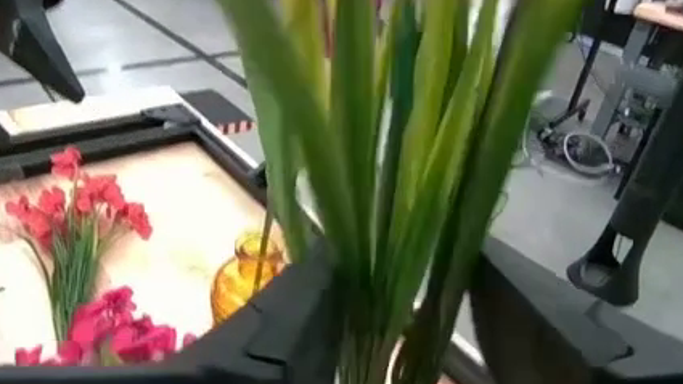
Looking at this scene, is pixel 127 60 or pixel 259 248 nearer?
pixel 259 248

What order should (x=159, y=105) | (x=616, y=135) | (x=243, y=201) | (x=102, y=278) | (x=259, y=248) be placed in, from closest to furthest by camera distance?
(x=259, y=248) < (x=102, y=278) < (x=243, y=201) < (x=159, y=105) < (x=616, y=135)

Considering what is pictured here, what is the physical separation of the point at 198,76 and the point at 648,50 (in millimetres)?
2469

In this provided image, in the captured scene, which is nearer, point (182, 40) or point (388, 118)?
point (388, 118)

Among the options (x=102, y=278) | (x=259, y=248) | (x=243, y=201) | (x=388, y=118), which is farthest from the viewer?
(x=243, y=201)

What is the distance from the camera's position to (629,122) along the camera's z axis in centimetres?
281.1

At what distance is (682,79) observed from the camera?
5.147ft

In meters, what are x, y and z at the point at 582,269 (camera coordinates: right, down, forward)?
(0.912, 0.291, 1.954)

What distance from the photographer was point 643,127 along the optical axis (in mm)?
2734

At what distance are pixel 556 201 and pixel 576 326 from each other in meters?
2.606

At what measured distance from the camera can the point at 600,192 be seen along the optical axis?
8.570 ft

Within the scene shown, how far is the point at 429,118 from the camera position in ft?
0.284

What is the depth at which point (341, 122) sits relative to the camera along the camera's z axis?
9.0cm

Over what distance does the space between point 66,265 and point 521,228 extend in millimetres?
2021

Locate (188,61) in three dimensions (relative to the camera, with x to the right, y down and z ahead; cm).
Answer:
(-91.3, -78.2, 313.9)

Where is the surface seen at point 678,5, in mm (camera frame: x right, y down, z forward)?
(1739, -960, 2580)

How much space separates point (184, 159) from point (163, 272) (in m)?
0.208

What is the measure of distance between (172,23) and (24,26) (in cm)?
364.7

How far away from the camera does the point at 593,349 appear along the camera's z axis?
0.062 meters

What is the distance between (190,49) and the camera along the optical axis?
10.866 ft

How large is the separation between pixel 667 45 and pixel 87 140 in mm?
2821

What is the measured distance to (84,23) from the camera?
11.208ft

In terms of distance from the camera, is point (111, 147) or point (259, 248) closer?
point (259, 248)
